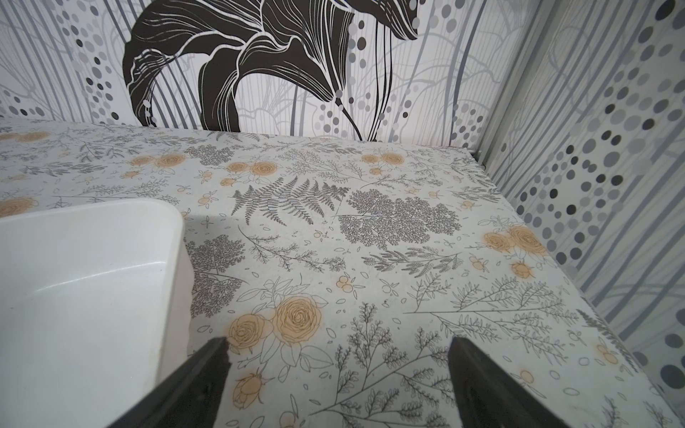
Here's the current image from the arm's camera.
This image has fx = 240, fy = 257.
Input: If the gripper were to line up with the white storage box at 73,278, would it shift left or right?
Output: Left.
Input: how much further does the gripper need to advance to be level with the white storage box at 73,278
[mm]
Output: 97 mm.
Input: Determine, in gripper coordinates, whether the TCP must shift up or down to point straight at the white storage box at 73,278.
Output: Down.
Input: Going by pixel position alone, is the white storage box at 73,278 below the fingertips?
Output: No.
